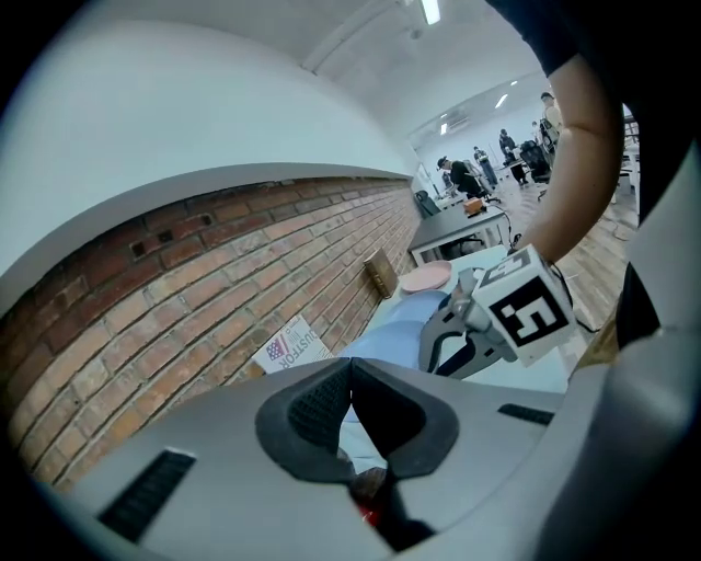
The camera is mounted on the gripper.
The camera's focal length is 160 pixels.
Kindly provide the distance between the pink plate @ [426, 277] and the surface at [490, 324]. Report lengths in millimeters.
684mm or so.

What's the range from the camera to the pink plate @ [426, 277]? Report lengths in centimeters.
75.8cm, roughly.

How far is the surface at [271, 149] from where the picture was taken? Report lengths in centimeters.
I'd estimate 41.1cm.

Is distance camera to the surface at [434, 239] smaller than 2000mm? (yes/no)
yes

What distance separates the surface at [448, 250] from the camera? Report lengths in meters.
Its depth is about 2.534m.

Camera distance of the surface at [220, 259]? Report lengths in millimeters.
Estimated at 372mm.

